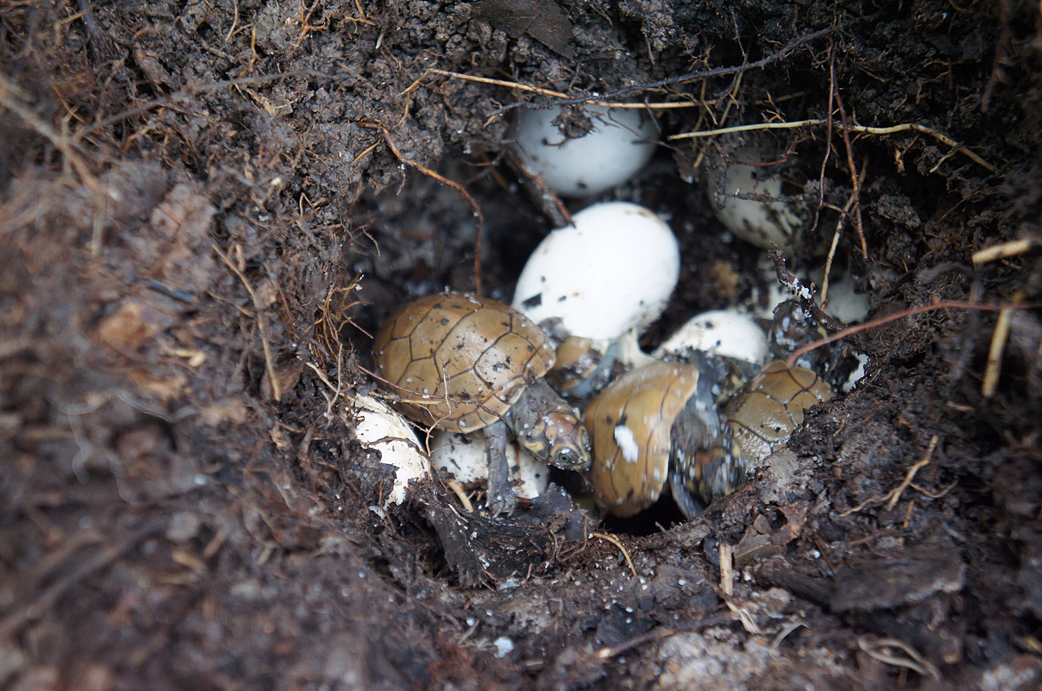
I'd like the distance from the camera to point (312, 129). Answer in inches. Tell me briefly.
=> Roughly 5.5 in.
Which of these two is further from the camera: the white turtle egg at (602, 273), point (910, 492)? Answer in a sentence.
=> The white turtle egg at (602, 273) is farther.
Determine the distance from the white turtle egg at (602, 273) to the olive-brown shell at (458, 359). Answer in inches. Tell me briefly.
=> About 1.7 in apart.
Which is closer to where the photo was taken from, point (245, 479) or the egg covered in dirt at (586, 151)? Answer in a sentence.
=> That would be point (245, 479).
Straight-line distance, the egg covered in dirt at (586, 151) to point (312, 129)? Answer in inches. Answer in a sentence.
=> That's roughly 2.9 in.
From point (245, 479), how far is point (910, 492)? Answer in inches. Answer in a sentence.
=> The distance is about 4.3 in.
Point (253, 116) vs the olive-brown shell at (458, 359): is the first one nearer the camera?
=> Yes
